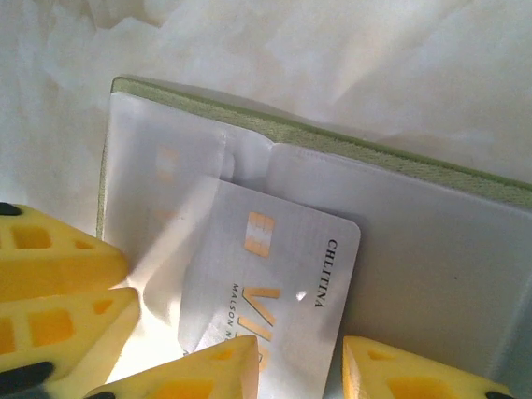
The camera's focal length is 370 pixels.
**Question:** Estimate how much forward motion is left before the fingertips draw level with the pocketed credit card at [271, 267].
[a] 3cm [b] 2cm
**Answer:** [b]

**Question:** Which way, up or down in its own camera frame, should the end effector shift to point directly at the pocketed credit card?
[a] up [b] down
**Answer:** [a]

